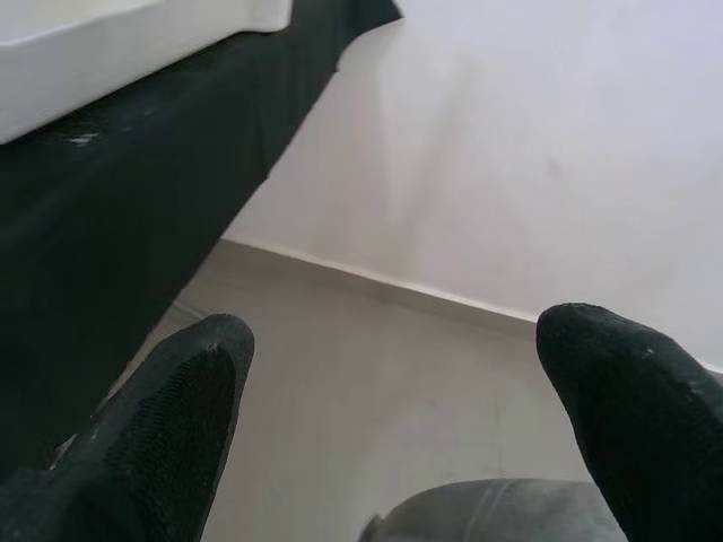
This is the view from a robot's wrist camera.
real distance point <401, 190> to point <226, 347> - 86.9 cm
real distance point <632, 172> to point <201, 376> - 93.8 cm
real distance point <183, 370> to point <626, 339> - 7.5 cm
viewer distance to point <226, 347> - 8.8 cm
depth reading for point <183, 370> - 7.5 cm
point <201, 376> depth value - 7.7 cm
